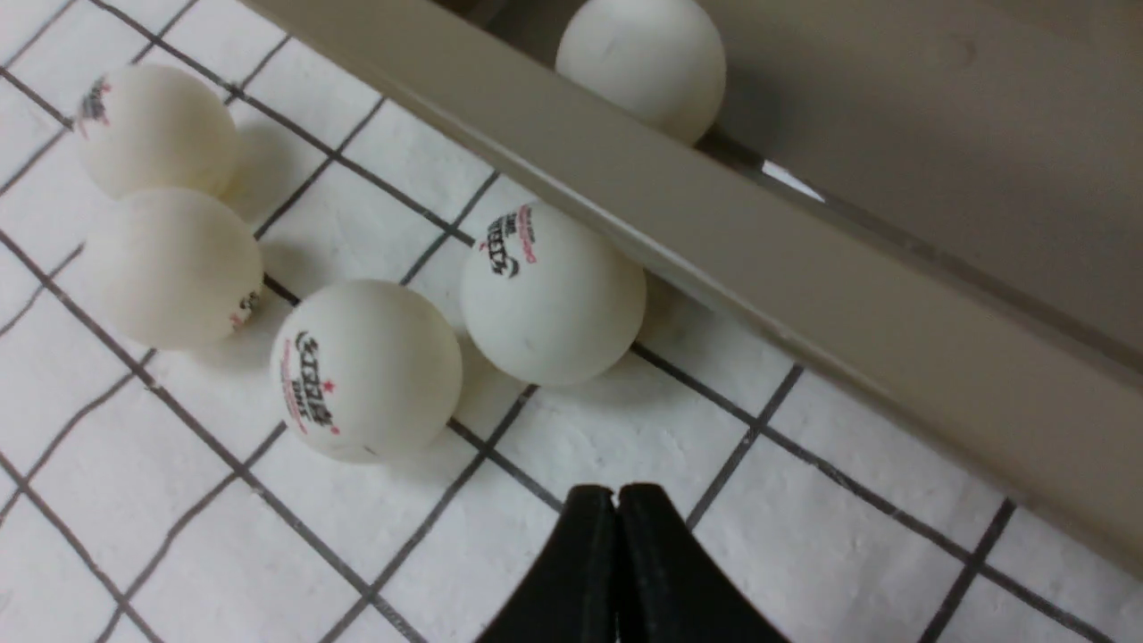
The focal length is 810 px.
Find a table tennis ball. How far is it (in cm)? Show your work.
Position in the image: (554, 291)
Endpoints: (473, 254), (626, 350)
Apparent size = sqrt((626 - 473)**2 + (350 - 254)**2) = 181 px
Real size ~ 4.0 cm
Distance from the camera = focal length * real size / apparent size = 810 * 4.0 / 181 = 17.9 cm
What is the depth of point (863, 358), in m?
0.083
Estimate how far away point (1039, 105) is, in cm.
18.9
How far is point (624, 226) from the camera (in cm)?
9.5
